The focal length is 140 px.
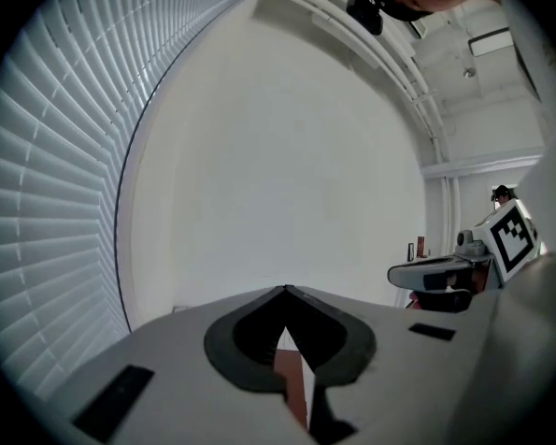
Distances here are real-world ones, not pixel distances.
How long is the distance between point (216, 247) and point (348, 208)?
699 mm

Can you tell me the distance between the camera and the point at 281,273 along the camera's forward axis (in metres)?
0.60

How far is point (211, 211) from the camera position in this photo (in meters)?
0.49

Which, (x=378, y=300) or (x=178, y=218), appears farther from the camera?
(x=378, y=300)

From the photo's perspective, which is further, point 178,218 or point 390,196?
point 390,196

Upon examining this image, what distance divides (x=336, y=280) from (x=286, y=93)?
41.77 inches

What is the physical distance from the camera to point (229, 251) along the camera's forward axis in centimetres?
51.5

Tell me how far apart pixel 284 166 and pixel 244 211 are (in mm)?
264

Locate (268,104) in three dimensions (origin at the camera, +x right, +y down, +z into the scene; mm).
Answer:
(-47, -565, 552)

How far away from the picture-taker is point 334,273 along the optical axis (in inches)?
28.24

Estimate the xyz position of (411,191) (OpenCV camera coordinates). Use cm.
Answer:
(148.8, -34.3, 119.2)

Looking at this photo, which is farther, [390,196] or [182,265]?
[390,196]

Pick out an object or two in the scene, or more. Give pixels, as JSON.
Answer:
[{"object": "book", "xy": [293, 384]}]

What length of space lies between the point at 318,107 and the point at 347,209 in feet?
2.05

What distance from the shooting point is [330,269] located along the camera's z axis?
705 mm

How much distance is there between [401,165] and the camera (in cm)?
109.2

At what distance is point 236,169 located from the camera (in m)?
0.52

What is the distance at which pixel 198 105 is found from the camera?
42.5 centimetres
